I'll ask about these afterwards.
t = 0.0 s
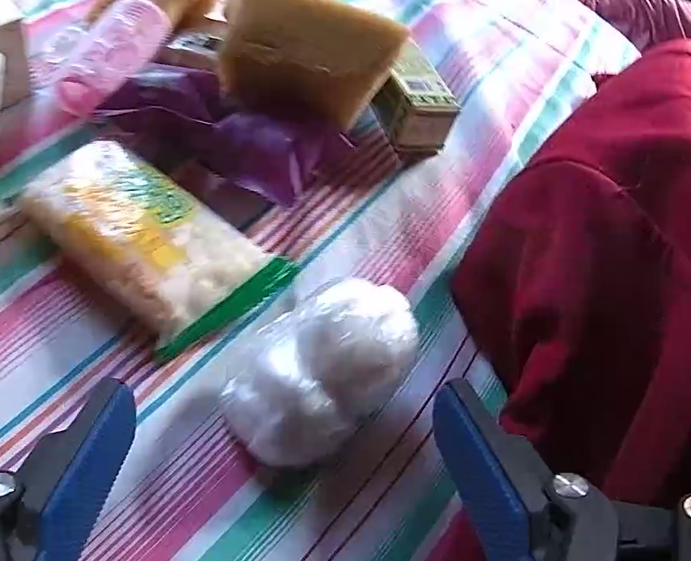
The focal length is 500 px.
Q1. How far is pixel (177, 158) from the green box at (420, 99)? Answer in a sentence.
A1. The distance is about 12.6 centimeters.

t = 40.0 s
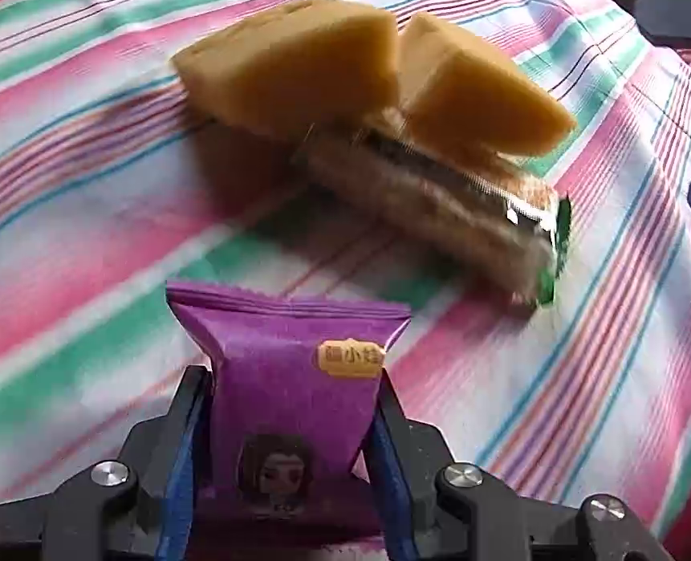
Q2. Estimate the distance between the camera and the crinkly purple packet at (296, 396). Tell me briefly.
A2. Roughly 9.1 centimeters from the viewpoint.

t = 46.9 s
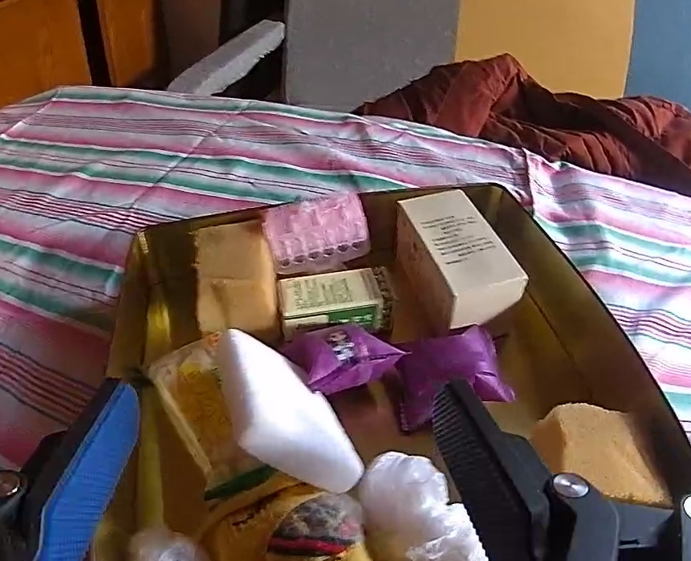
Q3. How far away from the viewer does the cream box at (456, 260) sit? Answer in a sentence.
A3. The cream box at (456, 260) sits about 30.3 centimeters away.

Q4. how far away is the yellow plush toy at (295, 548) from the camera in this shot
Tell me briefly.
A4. 16.8 centimeters or so.

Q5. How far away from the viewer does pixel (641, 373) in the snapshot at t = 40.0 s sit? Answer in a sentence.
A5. I'd estimate 17.5 centimeters.

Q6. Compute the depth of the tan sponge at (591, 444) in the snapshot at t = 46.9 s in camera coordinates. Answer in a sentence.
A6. The camera is 21.4 centimeters from the tan sponge at (591, 444) in the snapshot at t = 46.9 s.

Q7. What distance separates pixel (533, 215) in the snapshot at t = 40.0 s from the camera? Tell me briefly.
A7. About 17.2 centimeters from the camera.

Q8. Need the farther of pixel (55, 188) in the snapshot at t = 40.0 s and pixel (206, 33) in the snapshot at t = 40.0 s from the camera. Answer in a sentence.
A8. Pixel (206, 33) in the snapshot at t = 40.0 s, it's more distant.

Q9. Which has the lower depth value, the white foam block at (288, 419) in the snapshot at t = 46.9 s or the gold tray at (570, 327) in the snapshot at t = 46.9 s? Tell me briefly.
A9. Going with the white foam block.

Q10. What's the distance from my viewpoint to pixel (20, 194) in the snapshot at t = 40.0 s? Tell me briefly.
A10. Depth: 13.8 centimeters.

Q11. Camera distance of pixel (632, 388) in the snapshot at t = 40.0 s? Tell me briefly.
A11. 17.0 centimeters from the camera.

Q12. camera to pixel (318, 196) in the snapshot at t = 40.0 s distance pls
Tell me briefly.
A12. 17.4 centimeters.

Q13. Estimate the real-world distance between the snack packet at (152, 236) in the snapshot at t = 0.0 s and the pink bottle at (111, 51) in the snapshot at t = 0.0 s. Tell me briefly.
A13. Best guess: 10.9 centimeters.

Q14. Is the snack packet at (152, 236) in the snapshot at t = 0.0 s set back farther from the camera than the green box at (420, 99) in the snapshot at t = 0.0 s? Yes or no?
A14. No.

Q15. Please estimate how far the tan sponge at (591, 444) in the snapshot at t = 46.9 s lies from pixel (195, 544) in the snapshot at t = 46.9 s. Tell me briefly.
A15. Around 19.2 centimeters.

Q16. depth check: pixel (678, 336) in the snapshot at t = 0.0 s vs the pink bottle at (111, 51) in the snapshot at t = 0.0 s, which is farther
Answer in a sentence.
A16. That would be the pink bottle at (111, 51) in the snapshot at t = 0.0 s.

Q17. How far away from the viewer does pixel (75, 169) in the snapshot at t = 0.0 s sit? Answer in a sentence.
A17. Its depth is about 17.9 centimeters.

